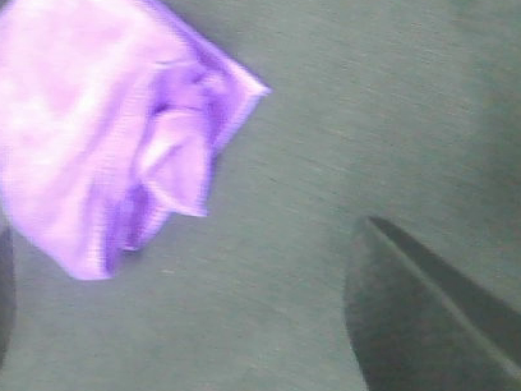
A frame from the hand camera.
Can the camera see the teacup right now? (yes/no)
no

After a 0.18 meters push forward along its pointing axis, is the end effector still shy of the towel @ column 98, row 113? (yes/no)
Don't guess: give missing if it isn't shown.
yes

